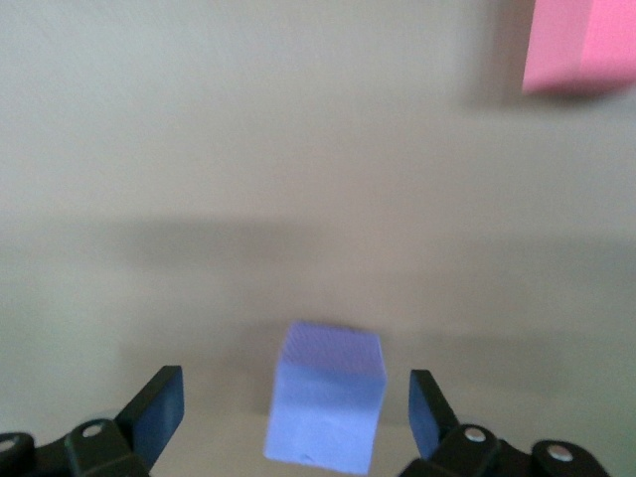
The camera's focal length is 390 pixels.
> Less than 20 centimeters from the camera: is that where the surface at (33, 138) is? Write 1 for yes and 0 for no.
0
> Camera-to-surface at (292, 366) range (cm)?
The surface at (292, 366) is at a depth of 20.5 centimeters.
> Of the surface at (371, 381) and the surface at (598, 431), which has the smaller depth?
Comparing how far the surface at (371, 381) and the surface at (598, 431) are from the camera, the nearer is the surface at (371, 381).
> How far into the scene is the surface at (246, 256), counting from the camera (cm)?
Looking through the camera, the surface at (246, 256) is about 25.4 centimeters away.
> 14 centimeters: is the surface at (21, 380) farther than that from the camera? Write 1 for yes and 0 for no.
1
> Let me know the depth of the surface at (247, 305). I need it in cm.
From where the picture was taken, the surface at (247, 305) is about 26.3 centimeters away.
